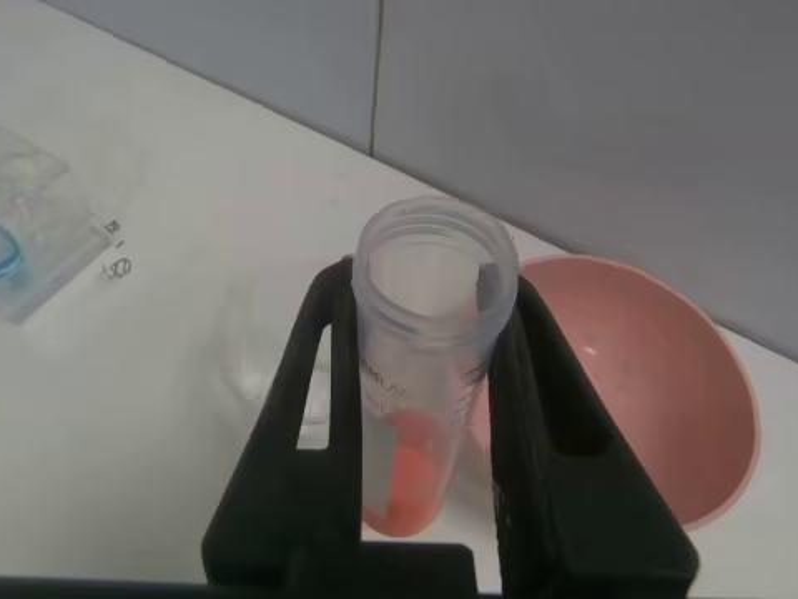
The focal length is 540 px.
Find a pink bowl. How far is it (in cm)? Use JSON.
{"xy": [657, 358], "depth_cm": 31.0}
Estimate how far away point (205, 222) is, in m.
0.395
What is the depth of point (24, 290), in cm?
35.1
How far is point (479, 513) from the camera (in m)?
0.295
